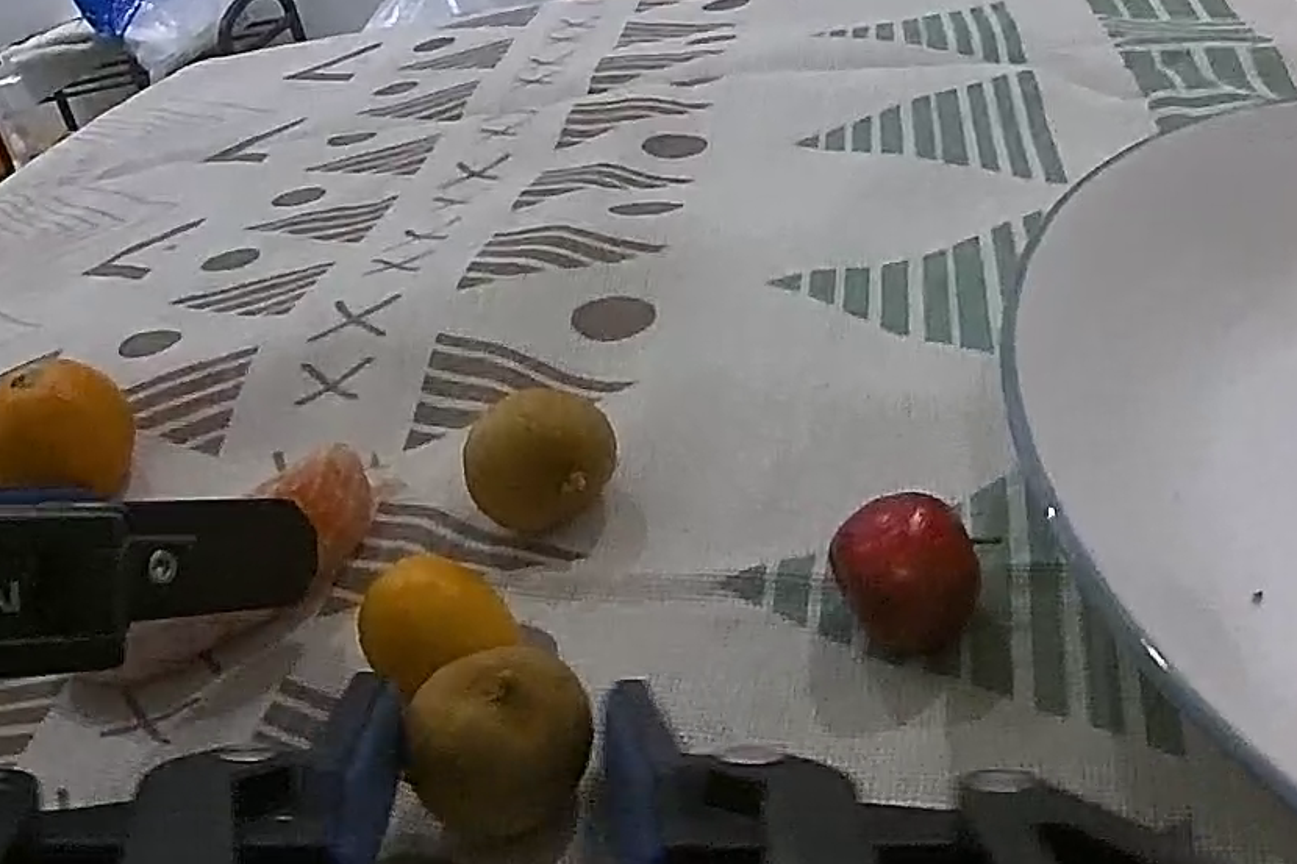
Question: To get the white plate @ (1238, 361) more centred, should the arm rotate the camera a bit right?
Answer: yes

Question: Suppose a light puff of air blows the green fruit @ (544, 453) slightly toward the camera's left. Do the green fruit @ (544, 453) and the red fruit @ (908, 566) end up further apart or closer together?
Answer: further apart

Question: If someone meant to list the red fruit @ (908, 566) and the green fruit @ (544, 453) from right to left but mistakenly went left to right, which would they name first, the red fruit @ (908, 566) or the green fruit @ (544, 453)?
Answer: the green fruit

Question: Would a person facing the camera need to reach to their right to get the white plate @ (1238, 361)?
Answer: no

